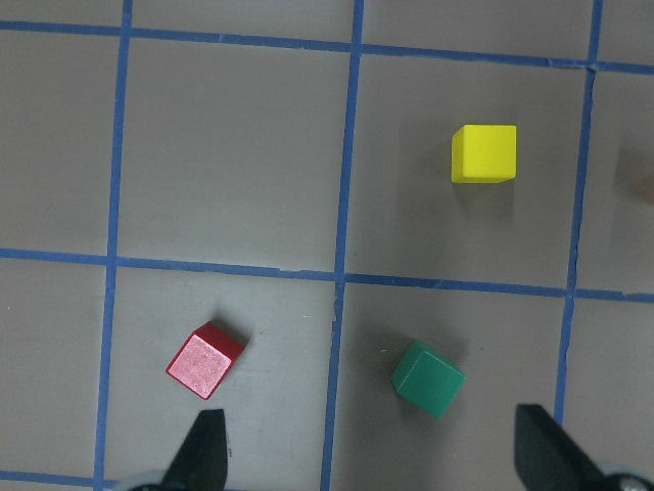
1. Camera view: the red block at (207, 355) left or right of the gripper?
left
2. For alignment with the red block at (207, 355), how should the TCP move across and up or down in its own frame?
left 12.9 cm and down 7.6 cm
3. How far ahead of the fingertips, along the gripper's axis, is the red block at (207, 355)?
about 27.7 cm
